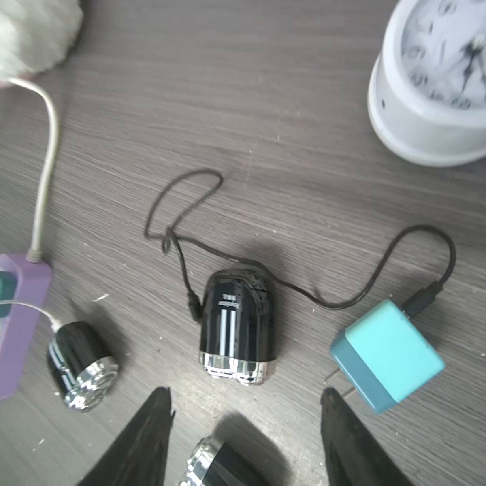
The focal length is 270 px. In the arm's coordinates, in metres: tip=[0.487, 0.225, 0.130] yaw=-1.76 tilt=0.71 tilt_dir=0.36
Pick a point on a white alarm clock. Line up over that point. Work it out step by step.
White alarm clock: pixel (468, 84)
Going straight down, the gripper lands at: (317, 341)
Gap right in the picture ~ 0.082 m
Gap up in the picture ~ 0.122 m
Picture right, in the arm's axes = (cos(yaw), sin(yaw)) = (cos(-1.76), sin(-1.76)) = (-0.188, -0.982)
Picture up, in the arm's axes = (-sin(yaw), cos(yaw)) = (0.982, -0.188)
Move = gap right * picture right + gap up * picture up = 0.082 * (-0.188, -0.982) + 0.122 * (0.982, -0.188) = (0.104, -0.103) m
Target = tip + move = (0.487, 0.225) + (0.104, -0.103) = (0.591, 0.122) m
Length of the move = sqrt(0.104**2 + (-0.103)**2) = 0.146 m
Already lined up (within 0.02 m)? 0.146 >= 0.02, so no
